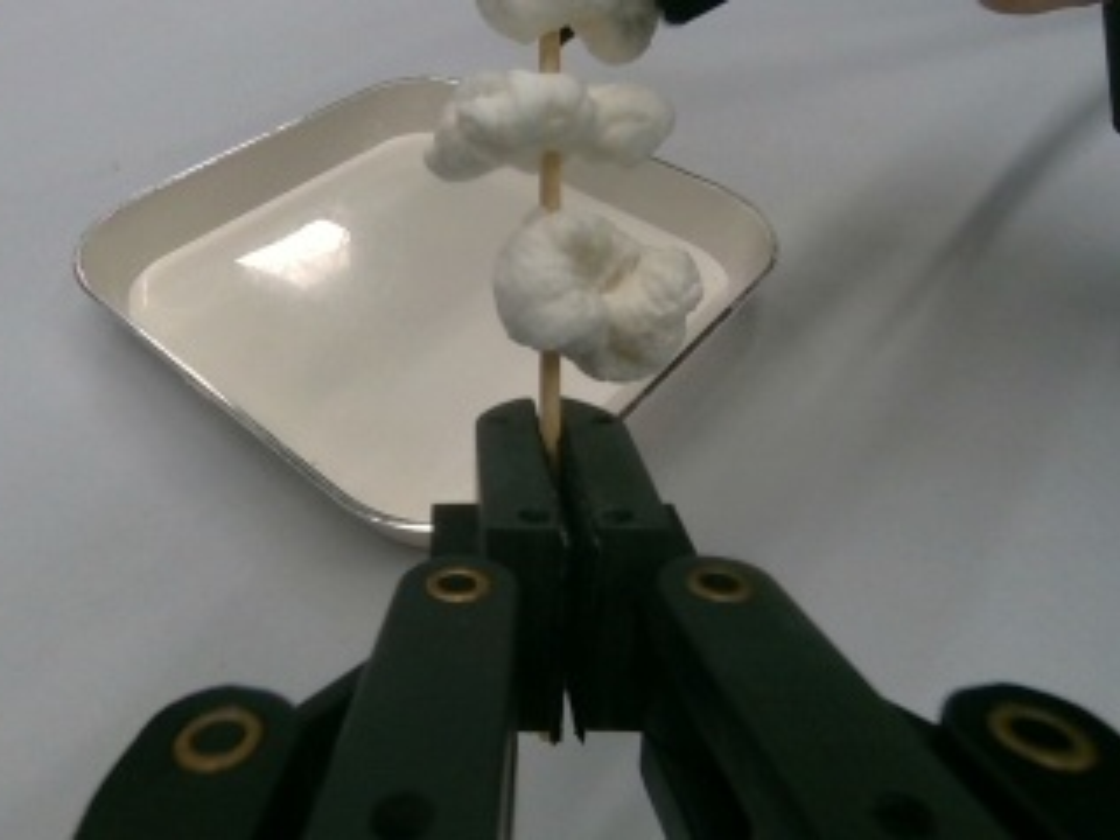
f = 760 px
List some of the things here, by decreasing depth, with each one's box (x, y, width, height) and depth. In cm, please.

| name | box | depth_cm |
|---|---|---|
| white metal tray | [77, 80, 697, 462] | 21.8 |
| white marshmallow | [494, 210, 210, 172] | 10.0 |

